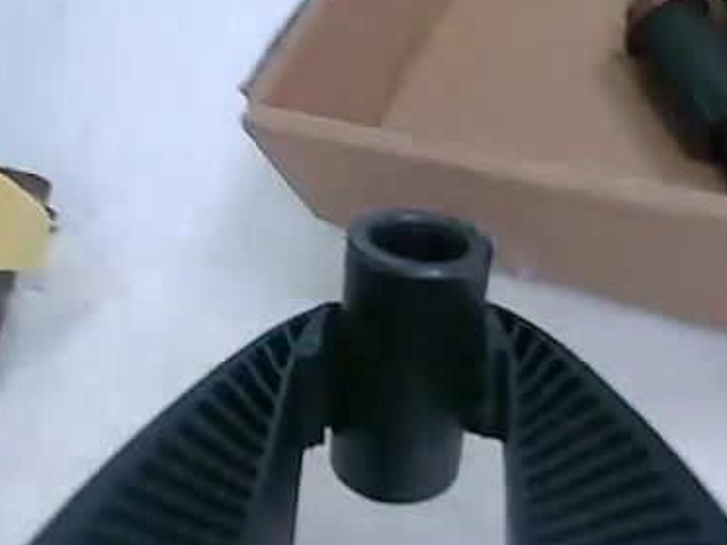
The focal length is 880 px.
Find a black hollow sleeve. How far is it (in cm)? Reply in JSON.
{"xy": [413, 325], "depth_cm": 11.1}
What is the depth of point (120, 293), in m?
0.227
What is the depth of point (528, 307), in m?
0.189
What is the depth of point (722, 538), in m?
0.083
